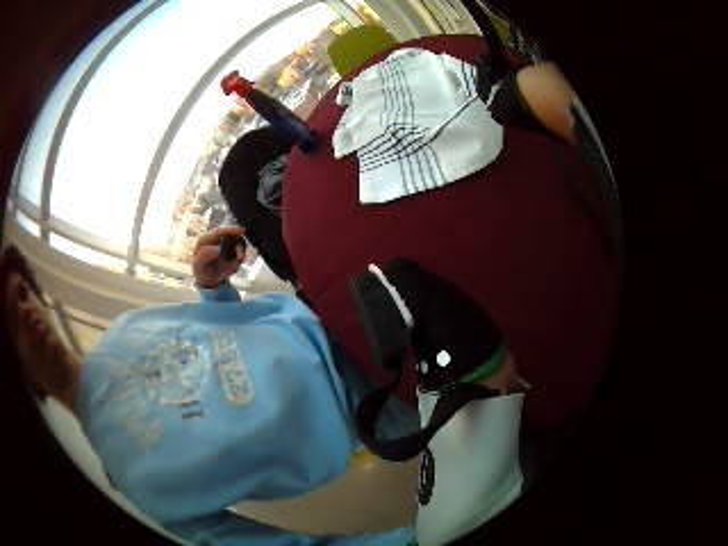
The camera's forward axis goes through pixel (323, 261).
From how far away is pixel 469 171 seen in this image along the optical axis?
14.0 centimetres

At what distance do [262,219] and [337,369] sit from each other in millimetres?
603

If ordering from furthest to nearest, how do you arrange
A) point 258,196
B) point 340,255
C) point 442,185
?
point 258,196 > point 340,255 > point 442,185

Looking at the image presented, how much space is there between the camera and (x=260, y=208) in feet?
2.190

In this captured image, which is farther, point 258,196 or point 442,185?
point 258,196

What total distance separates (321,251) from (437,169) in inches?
7.29

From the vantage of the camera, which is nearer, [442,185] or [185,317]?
[442,185]

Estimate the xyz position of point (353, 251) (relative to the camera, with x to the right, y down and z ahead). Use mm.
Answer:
(38, -12, 217)

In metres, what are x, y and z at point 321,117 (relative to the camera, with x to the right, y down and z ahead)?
(-0.003, -0.373, 0.373)

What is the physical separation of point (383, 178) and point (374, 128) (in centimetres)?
10.0

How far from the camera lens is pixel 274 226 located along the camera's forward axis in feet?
2.175

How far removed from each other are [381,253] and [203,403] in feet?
0.933

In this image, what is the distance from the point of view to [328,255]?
24.3 cm

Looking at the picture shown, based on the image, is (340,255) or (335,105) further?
(335,105)

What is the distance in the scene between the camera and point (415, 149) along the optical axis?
0.189 metres

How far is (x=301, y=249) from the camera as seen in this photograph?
286 millimetres

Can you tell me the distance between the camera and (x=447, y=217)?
0.153m

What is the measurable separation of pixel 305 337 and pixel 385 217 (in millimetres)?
205

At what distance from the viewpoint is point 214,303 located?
12.48 inches

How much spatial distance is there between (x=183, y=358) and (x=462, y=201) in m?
0.414

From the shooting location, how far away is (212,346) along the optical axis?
228mm

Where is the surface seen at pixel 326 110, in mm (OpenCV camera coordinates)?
(9, -398, 371)

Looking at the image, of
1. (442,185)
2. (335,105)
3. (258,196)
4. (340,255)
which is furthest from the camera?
(258,196)
